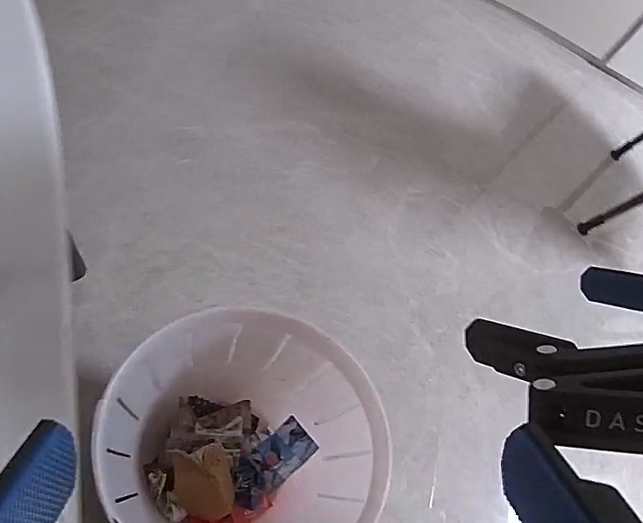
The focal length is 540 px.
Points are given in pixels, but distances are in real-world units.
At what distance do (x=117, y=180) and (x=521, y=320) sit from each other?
0.951 m

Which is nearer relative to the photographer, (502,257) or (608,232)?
(502,257)

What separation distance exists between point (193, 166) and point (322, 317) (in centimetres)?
41.7

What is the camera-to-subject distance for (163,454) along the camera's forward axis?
22.19 inches

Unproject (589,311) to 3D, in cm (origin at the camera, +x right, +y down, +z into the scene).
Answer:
(70.0, 12.2, 128.9)

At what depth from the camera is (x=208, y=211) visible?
108.2cm

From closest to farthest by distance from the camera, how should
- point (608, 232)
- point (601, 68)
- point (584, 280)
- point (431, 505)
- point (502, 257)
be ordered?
point (584, 280) → point (431, 505) → point (502, 257) → point (608, 232) → point (601, 68)

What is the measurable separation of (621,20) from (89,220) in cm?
180.3

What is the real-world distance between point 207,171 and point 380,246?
1.319 feet

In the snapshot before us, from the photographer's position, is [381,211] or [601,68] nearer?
[381,211]

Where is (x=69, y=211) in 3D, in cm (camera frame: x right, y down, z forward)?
(-49.8, -10.5, 99.3)

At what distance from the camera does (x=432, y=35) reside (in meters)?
1.535

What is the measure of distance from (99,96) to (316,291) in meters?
0.657

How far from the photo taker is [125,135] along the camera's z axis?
1098 millimetres

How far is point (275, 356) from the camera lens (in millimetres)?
533

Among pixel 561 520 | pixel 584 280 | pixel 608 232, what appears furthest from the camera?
pixel 608 232

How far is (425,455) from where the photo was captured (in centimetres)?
100.9

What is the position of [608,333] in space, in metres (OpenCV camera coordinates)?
(0.761, 0.180, 1.281)

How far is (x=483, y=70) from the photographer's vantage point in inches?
60.69

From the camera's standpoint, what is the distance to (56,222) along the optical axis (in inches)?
8.86

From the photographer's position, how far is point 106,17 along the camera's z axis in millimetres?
1221

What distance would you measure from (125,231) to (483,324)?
3.025ft

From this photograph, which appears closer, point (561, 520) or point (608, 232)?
point (561, 520)
